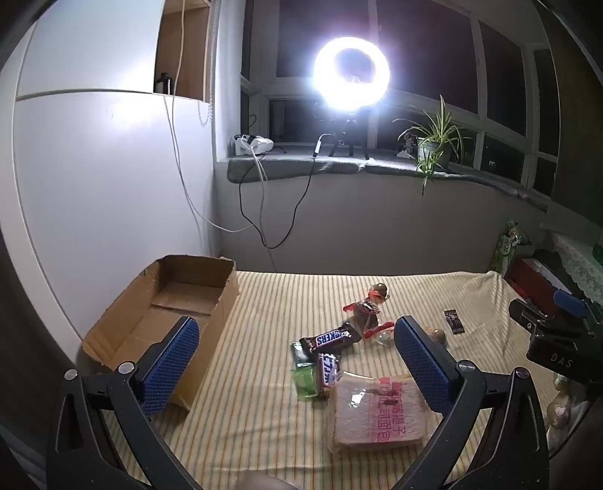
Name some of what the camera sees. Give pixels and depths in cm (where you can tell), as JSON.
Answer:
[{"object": "bagged bread", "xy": [379, 413], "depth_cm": 18.3}, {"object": "ring light", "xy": [351, 74]}, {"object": "potted plant", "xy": [433, 145], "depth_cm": 62.7}, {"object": "open cardboard box", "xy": [162, 320], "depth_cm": 33.0}, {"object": "green packet", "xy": [306, 383], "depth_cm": 25.3}]

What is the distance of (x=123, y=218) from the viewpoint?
1.032 feet

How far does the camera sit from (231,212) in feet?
2.487

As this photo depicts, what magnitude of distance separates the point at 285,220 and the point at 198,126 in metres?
0.410

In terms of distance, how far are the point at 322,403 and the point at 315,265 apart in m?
0.621

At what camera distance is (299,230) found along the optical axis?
0.779 metres

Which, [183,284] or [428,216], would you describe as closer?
[183,284]

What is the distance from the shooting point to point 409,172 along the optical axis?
0.668 m

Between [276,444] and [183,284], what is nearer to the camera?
[276,444]

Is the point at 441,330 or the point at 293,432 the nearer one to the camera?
the point at 293,432

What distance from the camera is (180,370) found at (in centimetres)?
7.9

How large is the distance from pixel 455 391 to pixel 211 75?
829 millimetres

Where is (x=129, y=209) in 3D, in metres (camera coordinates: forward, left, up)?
(0.330, 0.297, 0.072)

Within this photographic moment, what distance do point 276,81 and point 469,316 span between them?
4.863ft

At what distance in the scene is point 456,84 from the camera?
1028mm

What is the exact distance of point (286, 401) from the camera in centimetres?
23.2

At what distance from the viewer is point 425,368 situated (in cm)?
7.0

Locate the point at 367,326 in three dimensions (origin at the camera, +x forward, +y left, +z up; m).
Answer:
(0.325, -0.106, -0.114)
